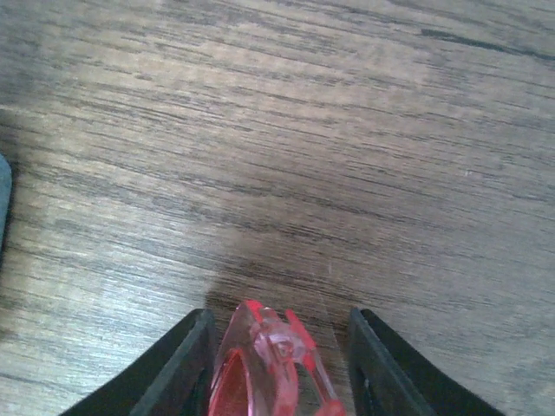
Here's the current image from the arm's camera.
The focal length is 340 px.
[INFO] the spot at pixel column 495, row 258 to the spot at pixel column 122, row 251 straight line (inches): 4.2
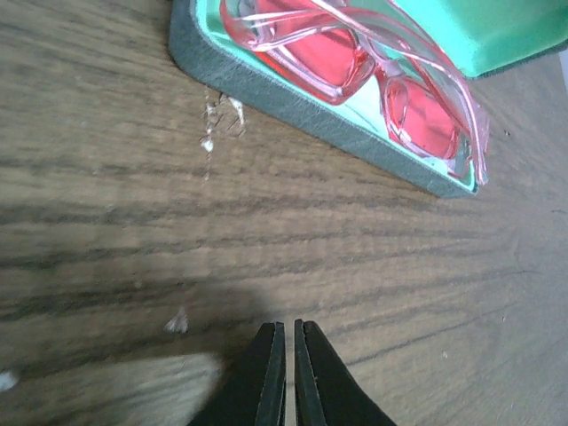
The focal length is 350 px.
[INFO] the spot at pixel column 488, row 373 to the spot at pixel column 235, row 268 straight line (inches): 6.8
